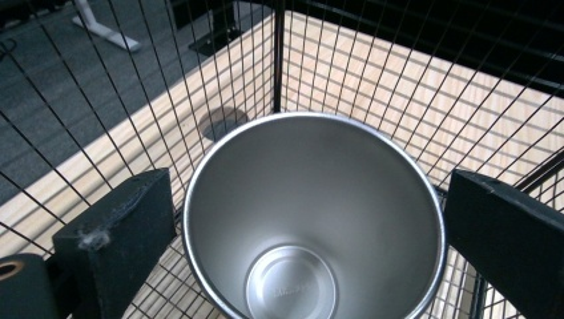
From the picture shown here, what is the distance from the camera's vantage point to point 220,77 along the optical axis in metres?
0.329

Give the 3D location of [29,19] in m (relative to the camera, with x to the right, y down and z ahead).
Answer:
(-1.491, -0.832, 1.699)

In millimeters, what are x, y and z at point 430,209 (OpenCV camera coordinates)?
(49, 16, 95)

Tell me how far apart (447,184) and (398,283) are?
0.183 meters

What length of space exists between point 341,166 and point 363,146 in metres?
0.016

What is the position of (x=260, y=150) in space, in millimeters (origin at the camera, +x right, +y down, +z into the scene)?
(-10, -4, 127)

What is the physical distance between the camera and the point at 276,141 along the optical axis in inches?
5.01

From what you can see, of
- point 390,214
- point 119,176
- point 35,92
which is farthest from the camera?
point 35,92

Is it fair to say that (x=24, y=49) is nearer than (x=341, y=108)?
No

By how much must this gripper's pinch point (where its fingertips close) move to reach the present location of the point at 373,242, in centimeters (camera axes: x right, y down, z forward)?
(3.0, 2.9, 1.2)

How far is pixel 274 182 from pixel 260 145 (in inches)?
0.97

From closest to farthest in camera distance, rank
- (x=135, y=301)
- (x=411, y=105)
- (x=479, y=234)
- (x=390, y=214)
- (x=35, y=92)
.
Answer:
(x=479, y=234)
(x=390, y=214)
(x=135, y=301)
(x=411, y=105)
(x=35, y=92)

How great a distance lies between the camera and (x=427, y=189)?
0.100m

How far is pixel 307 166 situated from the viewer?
138 mm

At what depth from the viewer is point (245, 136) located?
0.117 meters

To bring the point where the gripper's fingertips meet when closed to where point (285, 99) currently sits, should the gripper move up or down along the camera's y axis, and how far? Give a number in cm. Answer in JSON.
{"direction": "up", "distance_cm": 7.3}

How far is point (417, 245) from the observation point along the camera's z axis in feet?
0.330

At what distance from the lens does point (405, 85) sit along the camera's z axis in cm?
33.7

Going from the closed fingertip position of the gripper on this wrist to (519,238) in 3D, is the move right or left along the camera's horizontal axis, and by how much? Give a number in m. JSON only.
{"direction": "right", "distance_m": 0.045}

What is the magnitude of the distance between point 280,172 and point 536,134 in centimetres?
30.9

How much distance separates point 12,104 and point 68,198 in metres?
1.485

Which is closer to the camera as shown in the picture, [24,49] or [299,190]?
[299,190]

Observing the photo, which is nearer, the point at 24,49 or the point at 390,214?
the point at 390,214

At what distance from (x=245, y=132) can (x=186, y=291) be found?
0.129 meters

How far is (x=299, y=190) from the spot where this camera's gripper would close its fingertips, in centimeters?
3.4

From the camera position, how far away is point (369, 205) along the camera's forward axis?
0.423 ft

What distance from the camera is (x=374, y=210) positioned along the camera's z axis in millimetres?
126
